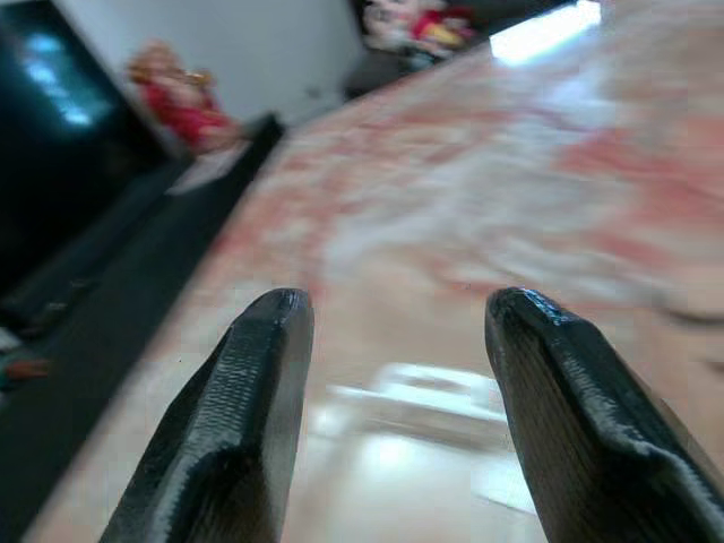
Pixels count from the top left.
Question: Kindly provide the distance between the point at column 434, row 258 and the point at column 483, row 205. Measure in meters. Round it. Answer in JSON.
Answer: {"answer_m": 0.06}

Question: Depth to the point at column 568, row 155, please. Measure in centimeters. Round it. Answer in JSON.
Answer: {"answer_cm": 34}

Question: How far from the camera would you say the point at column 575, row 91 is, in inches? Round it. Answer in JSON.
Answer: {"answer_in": 17}

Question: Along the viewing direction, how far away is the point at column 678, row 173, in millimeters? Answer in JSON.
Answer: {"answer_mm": 272}

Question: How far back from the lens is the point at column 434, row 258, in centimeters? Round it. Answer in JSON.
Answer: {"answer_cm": 31}

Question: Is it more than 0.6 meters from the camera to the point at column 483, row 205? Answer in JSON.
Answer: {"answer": false}

